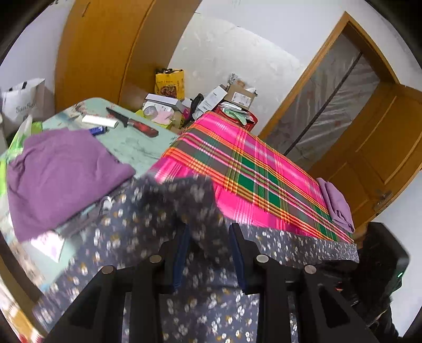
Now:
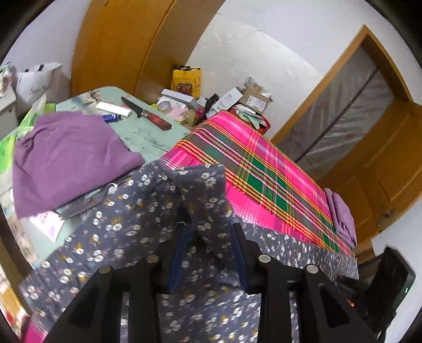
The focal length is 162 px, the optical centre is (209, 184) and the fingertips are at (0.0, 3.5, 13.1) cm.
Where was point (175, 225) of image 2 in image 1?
[171, 235]
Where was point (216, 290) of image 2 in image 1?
[217, 292]
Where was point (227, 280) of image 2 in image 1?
[226, 282]
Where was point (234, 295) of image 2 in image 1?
[235, 295]
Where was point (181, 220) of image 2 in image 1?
[176, 229]
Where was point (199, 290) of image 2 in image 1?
[201, 295]
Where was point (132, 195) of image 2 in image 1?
[127, 211]
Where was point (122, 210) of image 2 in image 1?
[119, 227]
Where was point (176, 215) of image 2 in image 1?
[170, 225]
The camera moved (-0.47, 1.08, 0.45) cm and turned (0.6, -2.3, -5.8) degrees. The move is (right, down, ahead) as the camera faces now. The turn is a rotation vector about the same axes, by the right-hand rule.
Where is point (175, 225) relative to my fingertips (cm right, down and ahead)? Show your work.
In image 1: (171, 235)
Lens distortion: small
Without the rotation = (171, 235) rotated by (-0.6, 2.3, 5.8) degrees = (173, 233)
Disparity in y = 233 - 225 = 8 px, too small to triangulate
Depth ≈ 17.5 cm
Right of the camera = (x - centre x) * depth / focal length = (175 - 209) * 17.5 / 162 = -3.7 cm
Down from the camera = (y - centre y) * depth / focal length = (225 - 184) * 17.5 / 162 = 4.4 cm
From the fingertips = (right, down, depth) - fingertips = (-3.7, 4.4, 17.5) - (0.0, 3.5, 13.1) = (-3.7, 0.9, 4.4) cm
If I closed now, would that point be between the fingertips? no
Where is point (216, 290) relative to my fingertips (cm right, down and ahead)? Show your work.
In image 1: (217, 292)
Lens distortion: too large to triangulate
Depth ≈ 14.4 cm
Right of the camera ≈ 0.7 cm
Down from the camera ≈ 11.1 cm
From the fingertips = (right, down, depth) - fingertips = (0.7, 11.1, 14.4) - (0.0, 3.5, 13.1) = (0.7, 7.6, 1.3) cm
If I closed now, would that point be between the fingertips? no
